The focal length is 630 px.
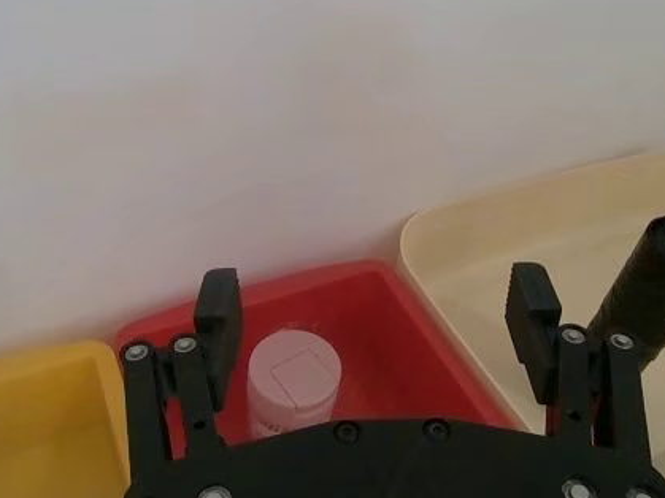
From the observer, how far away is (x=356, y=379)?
44.4 centimetres

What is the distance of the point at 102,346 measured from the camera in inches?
13.86

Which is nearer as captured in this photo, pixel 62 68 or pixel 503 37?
pixel 62 68

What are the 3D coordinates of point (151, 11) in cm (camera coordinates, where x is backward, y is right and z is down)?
(-25.8, -7.5, -9.8)

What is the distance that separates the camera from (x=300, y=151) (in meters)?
0.356

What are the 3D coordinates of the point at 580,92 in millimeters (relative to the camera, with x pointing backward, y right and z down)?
(-476, 193, -122)

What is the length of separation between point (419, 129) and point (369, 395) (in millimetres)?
185

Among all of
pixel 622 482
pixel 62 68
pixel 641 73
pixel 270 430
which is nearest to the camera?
pixel 622 482

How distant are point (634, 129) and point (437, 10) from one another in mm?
311

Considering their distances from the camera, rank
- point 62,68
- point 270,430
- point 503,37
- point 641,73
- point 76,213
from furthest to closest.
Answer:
point 641,73 > point 503,37 > point 270,430 > point 76,213 > point 62,68

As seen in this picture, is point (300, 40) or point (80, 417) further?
point (80, 417)

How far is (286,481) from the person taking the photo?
105 millimetres

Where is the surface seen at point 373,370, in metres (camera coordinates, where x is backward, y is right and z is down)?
(-0.452, 0.030, 0.087)

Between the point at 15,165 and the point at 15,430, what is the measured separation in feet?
0.533

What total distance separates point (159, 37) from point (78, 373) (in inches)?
7.46

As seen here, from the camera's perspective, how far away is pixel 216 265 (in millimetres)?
375

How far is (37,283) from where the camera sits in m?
0.310

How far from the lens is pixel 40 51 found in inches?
9.59

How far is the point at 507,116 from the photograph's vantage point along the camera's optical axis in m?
0.446

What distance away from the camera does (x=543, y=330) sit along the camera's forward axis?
154 millimetres

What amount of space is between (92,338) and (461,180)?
275 millimetres
